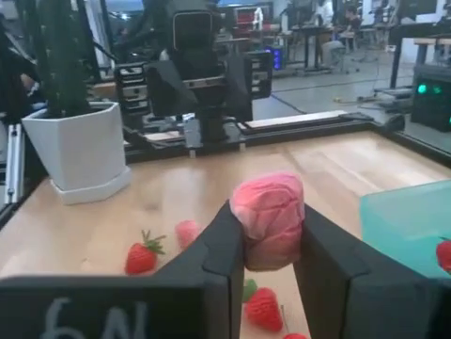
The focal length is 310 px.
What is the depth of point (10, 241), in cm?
41.7
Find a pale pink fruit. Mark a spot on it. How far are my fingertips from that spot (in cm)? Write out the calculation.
Where the fingertips would meet: at (262, 221), depth ≈ 10.9 cm
Pale pink fruit: at (267, 198), depth ≈ 9.0 cm
Forward = object depth - fingertip depth = 9.0 - 10.9 = -1.9 cm
Right of the fingertips ≈ 0.0 cm
Down from the fingertips ≈ -1.0 cm
Total distance = √(forward² + right² + down²) = √((-1.9)² + 0.0² + (-1.0)²) = 2.1 cm
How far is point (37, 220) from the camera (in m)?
0.46
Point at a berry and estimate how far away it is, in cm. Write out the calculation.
Pixel: (142, 258)
Edges: (132, 246), (156, 262)
Size in the image = √((156 - 132)² + (262 - 246)²) = 29 px
Physical size ≈ 3.3 cm
Depth = focal length × physical size / size in the image = 310 × 3.3 / 29 = 35.3 cm
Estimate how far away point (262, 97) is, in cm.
40.6
